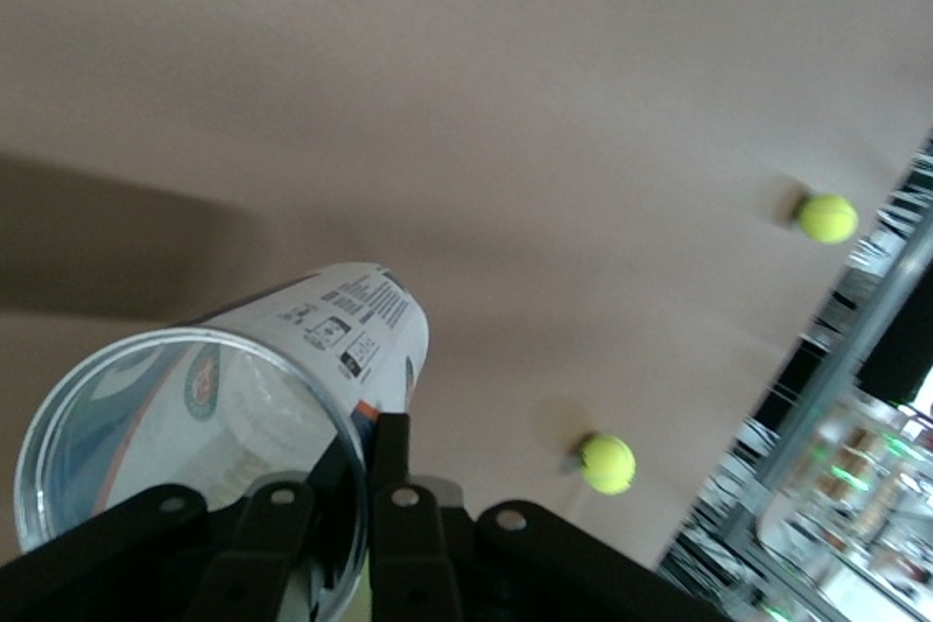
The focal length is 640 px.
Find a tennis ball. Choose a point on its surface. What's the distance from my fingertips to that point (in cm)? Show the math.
Where the fingertips would meet: pixel (371, 475), depth ≈ 16.4 cm
Tennis ball: pixel (609, 464), depth ≈ 76.5 cm
Forward = object depth - fingertip depth = 76.5 - 16.4 = 60.1 cm
Right of the fingertips ≈ 24.9 cm
Down from the fingertips ≈ 21.6 cm
Straight-line distance = √(forward² + right² + down²) = √(60.1² + 24.9² + 21.6²) = 68.5 cm
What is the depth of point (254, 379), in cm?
23.4
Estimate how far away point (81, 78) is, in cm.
28.5
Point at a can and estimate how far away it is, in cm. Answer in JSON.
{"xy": [221, 400], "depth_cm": 22.0}
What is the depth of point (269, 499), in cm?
11.8
